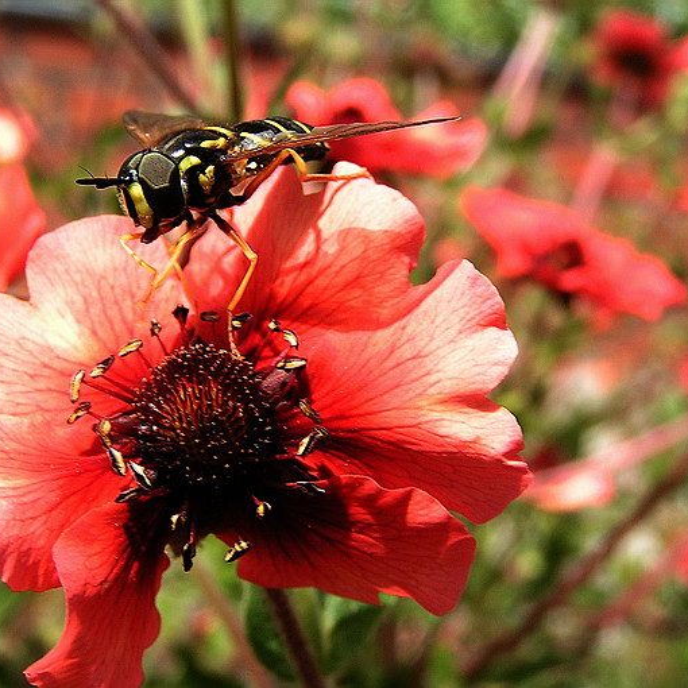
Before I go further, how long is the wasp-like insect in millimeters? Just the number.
16

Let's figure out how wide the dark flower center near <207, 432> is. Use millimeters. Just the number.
11

